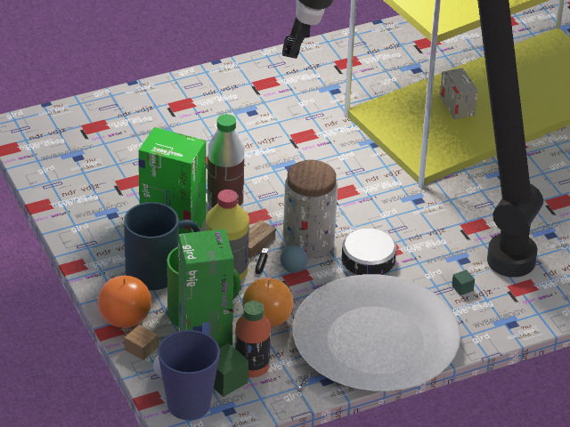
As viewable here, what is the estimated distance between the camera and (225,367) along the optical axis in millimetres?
3208

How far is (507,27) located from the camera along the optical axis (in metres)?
3.189

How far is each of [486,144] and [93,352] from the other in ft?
3.099

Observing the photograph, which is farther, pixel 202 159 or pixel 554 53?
pixel 554 53

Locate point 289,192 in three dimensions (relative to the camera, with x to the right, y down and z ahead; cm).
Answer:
(0.8, -3.2, 339.2)

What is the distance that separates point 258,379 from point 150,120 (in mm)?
639

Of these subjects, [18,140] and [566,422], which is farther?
[566,422]

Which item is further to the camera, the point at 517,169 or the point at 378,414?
the point at 378,414

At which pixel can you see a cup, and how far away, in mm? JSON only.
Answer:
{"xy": [189, 372], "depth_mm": 3111}

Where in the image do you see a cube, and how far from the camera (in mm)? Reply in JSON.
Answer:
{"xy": [463, 282], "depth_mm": 3395}

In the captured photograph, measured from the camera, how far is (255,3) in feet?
16.573

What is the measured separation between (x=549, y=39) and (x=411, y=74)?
0.875 feet

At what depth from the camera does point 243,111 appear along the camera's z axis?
3741 mm

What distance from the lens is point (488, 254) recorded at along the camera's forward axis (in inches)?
135.92

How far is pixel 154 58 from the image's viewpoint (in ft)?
16.015

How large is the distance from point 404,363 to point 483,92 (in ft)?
2.205

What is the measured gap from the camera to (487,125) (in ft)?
12.160

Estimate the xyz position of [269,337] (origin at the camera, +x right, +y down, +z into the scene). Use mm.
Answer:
(-23, 183, 3229)

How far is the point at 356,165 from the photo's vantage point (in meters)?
3.640
